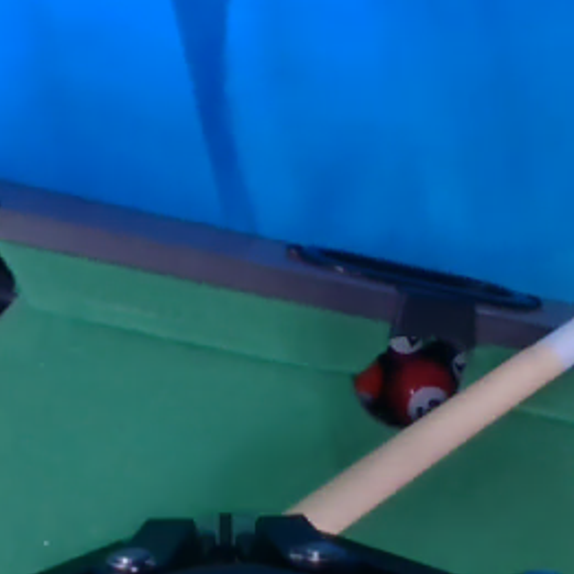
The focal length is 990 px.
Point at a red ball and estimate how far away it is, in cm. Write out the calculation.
Location: (421, 379)
Opposite edges: (389, 403), (446, 365)
Size in the image = sqrt((446 - 389)^2 + (403 - 365)^2) = 69 px
Physical size ≈ 2.4 cm
Distance = focal length * physical size / size in the image = 990 * 2.4 / 69 = 34.4 cm
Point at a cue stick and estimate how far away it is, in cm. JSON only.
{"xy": [396, 462], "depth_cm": 29.3}
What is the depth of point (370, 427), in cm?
32.0
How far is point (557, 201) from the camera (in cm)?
36.7
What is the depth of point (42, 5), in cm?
34.5
